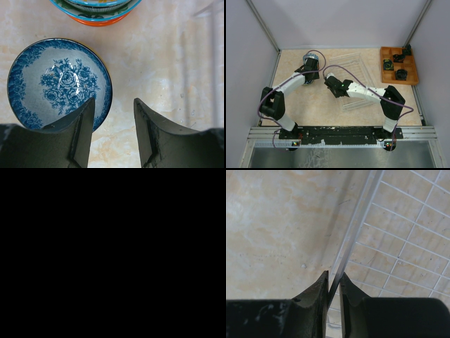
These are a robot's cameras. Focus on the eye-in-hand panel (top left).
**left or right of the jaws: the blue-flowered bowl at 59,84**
Left

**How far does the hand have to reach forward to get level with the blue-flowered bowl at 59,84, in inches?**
1.7 in

